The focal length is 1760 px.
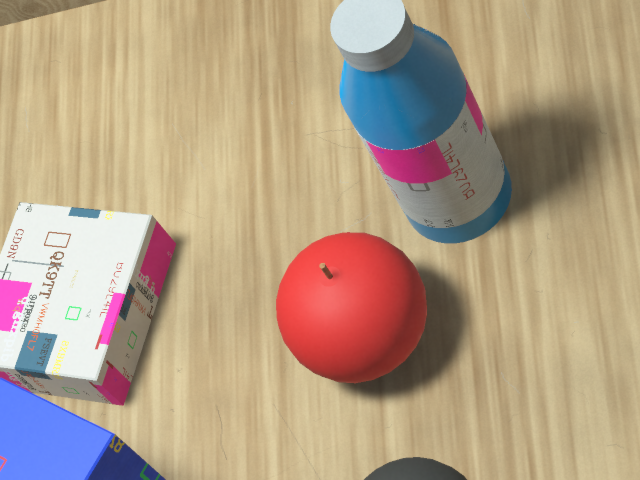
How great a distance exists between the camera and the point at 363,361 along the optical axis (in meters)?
0.72

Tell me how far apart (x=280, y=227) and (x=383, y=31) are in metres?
0.17

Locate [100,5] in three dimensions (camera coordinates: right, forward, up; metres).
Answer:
(-0.114, 0.913, 0.122)

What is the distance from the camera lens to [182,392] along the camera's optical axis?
0.79 metres

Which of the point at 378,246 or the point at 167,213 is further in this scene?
the point at 167,213

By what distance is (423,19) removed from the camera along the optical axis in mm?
843

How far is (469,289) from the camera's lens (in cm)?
76.7

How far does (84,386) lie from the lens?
30.83 inches

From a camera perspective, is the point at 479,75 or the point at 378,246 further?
the point at 479,75

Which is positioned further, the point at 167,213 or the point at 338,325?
the point at 167,213

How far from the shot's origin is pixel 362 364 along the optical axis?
28.55 inches

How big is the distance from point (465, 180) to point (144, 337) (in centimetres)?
17.1

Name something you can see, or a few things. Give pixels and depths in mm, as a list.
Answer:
- bottle [419,121]: 697 mm

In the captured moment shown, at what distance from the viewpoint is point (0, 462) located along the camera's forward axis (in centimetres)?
68.1

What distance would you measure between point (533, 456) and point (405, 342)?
0.07 metres

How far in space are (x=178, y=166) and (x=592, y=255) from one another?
8.32 inches

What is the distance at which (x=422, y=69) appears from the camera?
0.69 metres

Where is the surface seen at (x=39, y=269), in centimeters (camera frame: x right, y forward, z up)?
(-12.9, 80.8, -1.4)
